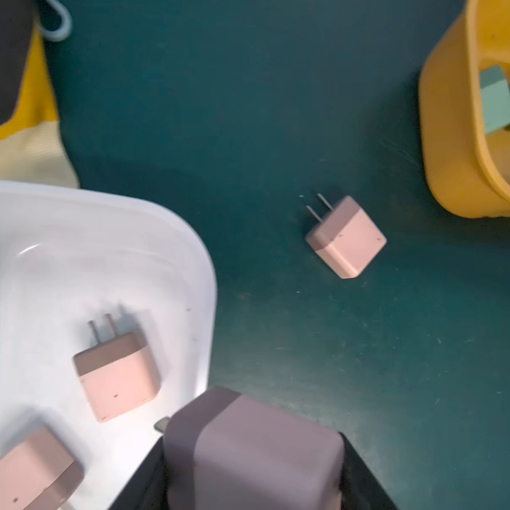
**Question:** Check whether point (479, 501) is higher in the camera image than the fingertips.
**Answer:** no

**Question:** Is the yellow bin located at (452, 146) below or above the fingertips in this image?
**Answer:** above

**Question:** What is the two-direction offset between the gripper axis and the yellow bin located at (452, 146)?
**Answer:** 14.2 centimeters to the right, then 7.0 centimeters up

